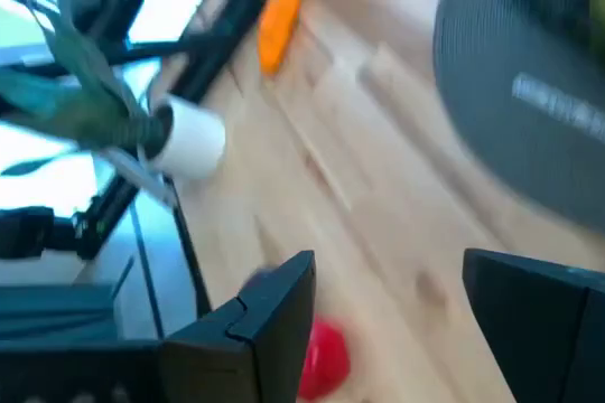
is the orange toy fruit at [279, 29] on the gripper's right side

no

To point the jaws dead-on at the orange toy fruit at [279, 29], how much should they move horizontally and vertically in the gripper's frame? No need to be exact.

left: 11 cm, up: 10 cm

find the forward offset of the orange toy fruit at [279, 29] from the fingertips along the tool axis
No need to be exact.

39 cm

